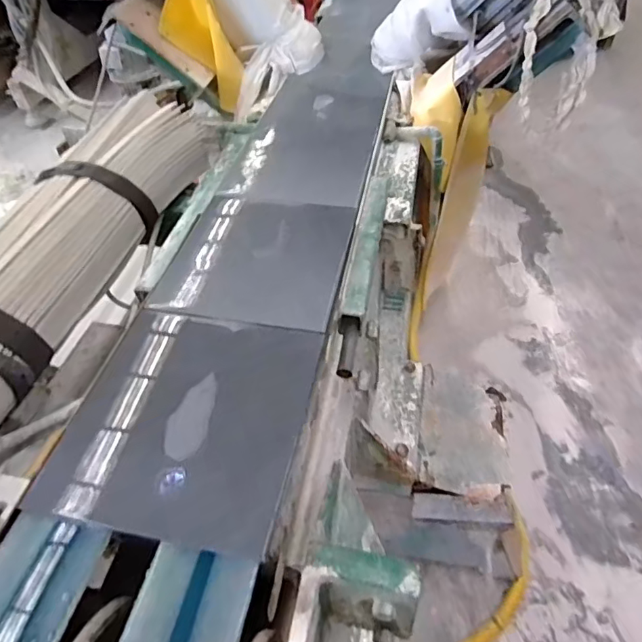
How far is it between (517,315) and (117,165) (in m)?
1.328

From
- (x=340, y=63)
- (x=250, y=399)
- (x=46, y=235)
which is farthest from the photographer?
(x=340, y=63)

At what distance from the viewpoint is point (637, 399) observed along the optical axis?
1.505 meters

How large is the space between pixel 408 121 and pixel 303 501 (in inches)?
36.46

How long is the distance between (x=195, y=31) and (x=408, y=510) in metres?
1.334

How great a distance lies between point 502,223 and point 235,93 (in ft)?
3.912

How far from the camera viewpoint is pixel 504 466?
106.3 cm

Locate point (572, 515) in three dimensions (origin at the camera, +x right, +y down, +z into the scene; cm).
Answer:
(63.4, 46.5, 133.7)

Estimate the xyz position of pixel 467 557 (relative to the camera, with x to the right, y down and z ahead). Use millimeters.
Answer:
(312, 477, 1147)

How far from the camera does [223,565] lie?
612 mm

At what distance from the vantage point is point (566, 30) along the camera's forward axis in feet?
3.525

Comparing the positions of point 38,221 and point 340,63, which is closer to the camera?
point 38,221

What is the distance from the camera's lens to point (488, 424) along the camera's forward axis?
1.105 meters

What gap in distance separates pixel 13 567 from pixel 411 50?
1353 millimetres

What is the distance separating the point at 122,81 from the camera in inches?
83.01

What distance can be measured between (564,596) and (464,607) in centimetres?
23.2

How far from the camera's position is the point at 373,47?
4.520ft

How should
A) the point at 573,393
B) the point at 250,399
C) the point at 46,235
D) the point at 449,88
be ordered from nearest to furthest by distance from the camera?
the point at 250,399, the point at 46,235, the point at 449,88, the point at 573,393

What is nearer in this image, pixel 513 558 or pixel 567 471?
pixel 513 558

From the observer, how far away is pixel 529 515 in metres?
1.339

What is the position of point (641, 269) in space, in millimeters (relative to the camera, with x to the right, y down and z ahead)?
(1206, -210, 1821)

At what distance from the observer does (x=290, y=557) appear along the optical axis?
74.5cm

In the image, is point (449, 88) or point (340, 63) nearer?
point (449, 88)
